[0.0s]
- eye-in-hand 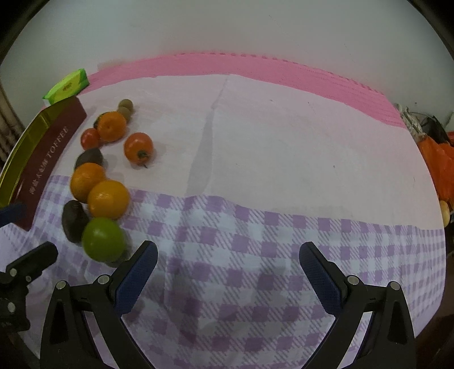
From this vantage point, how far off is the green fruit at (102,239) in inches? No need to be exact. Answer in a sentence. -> Its depth is about 4 inches.
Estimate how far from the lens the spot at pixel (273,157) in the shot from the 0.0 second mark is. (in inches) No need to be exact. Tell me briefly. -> 7 inches.
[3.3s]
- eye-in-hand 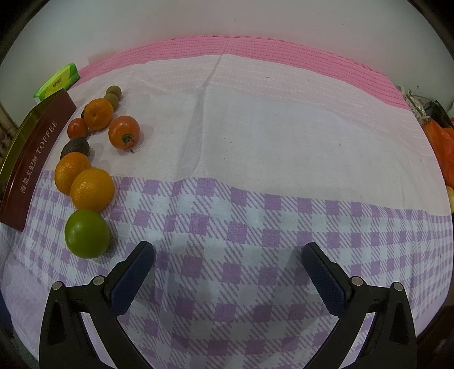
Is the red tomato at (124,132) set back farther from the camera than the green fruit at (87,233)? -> Yes.
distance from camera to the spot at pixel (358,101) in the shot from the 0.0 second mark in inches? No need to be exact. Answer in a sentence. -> That's 11 inches.
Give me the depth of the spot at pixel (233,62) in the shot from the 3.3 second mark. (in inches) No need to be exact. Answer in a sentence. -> Its depth is about 9 inches.
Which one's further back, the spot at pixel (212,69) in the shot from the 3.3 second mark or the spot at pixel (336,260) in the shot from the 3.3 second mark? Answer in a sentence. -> It's the spot at pixel (212,69) in the shot from the 3.3 second mark.
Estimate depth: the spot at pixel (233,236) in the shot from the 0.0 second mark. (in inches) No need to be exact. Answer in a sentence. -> Its depth is about 5 inches.
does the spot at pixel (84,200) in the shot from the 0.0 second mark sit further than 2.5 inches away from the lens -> Yes.
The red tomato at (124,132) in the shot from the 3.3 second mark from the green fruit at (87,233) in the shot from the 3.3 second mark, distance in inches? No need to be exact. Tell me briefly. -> Around 4 inches, point to point.
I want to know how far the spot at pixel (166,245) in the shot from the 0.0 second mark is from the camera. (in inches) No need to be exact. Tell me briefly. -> About 5 inches.
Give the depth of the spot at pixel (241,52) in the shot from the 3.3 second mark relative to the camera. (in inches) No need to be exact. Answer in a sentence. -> I'd say 9 inches.
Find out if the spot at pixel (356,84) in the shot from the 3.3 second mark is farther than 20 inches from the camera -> No.
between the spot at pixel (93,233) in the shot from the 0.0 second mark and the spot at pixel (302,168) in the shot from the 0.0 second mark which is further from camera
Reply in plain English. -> Farther: the spot at pixel (302,168) in the shot from the 0.0 second mark
